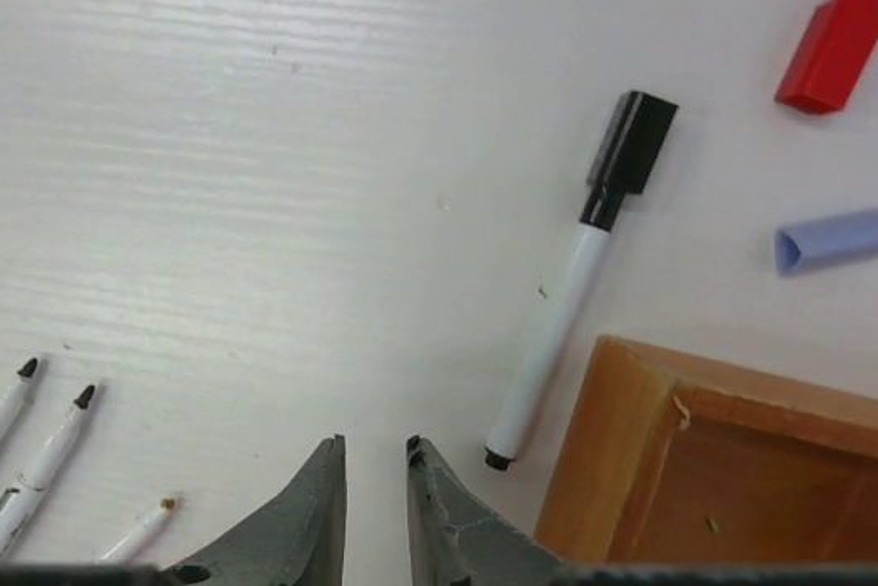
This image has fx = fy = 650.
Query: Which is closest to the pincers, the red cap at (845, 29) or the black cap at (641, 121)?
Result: The black cap.
